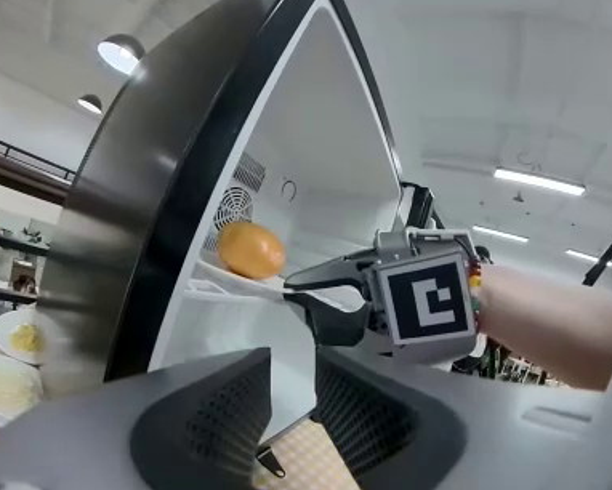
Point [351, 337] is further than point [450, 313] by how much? roughly 0.089m
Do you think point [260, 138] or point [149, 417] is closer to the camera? point [149, 417]
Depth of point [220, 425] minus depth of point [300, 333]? roughly -0.388m
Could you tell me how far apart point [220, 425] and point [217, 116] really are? roughly 0.130m
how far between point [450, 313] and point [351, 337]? roughly 0.110m
